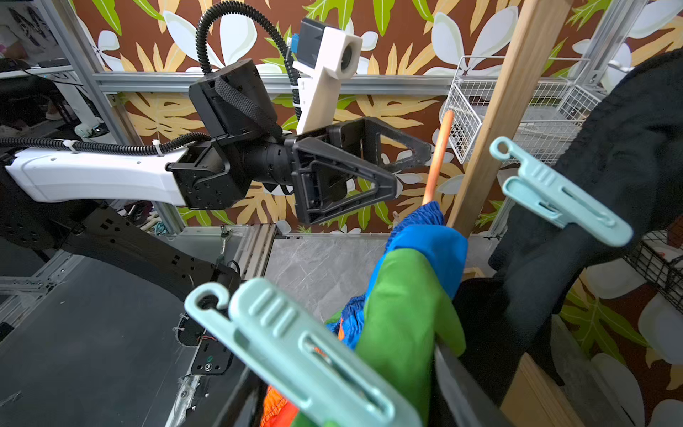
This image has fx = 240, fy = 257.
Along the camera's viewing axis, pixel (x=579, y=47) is 48.8 cm out.
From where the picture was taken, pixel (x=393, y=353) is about 7.8 cm away.
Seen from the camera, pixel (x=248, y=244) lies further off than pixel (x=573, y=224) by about 57.6 cm.
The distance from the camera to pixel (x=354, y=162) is 17.4 cm.
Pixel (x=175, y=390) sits 44.5 cm from the camera.
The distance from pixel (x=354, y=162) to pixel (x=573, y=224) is 13.4 cm.
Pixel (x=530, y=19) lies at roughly 25.9 cm from the camera.
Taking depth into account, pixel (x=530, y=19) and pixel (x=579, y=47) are 38.4 cm apart.
